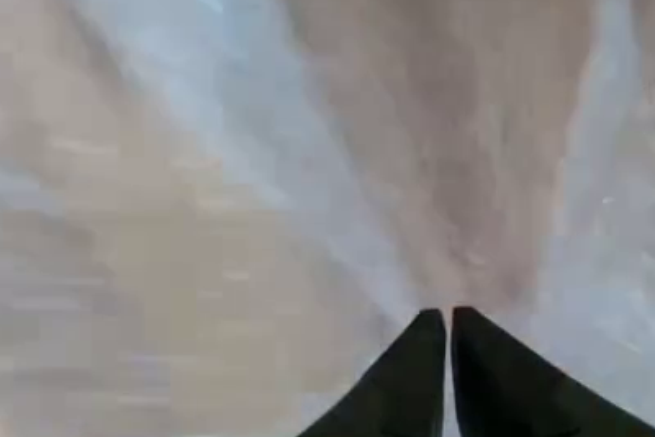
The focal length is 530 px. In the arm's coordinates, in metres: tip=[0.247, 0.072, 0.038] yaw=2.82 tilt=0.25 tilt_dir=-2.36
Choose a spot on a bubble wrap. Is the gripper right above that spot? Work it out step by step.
Bubble wrap: pixel (454, 259)
Where the gripper would land: (420, 279)
Offset right in the picture: about 0.011 m
Offset up in the picture: about 0.006 m
Picture right, in the arm's axes = (cos(yaw), sin(yaw)) = (cos(2.82), sin(2.82)) = (-0.949, 0.316)
Picture up, in the arm's axes = (-sin(yaw), cos(yaw)) = (-0.316, -0.949)
Move = offset right * picture right + offset up * picture up = 0.011 * (-0.949, 0.316) + 0.006 * (-0.316, -0.949) = (-0.012, -0.002) m
Target = tip + move = (0.247, 0.072) + (-0.012, -0.002) = (0.235, 0.070) m
Length of the move = sqrt((-0.012)^2 + (-0.002)^2) = 0.012 m
Lined up (within 0.02 m)? 0.012 < 0.02, so yes
